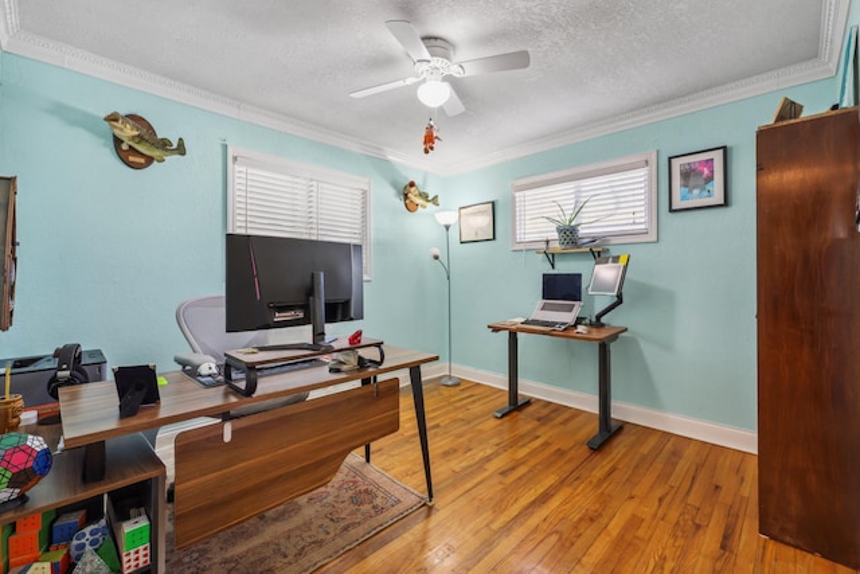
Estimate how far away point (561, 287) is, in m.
3.12
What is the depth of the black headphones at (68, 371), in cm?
155.4
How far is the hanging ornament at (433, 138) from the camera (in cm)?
206.2
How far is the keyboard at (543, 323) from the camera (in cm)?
294.5
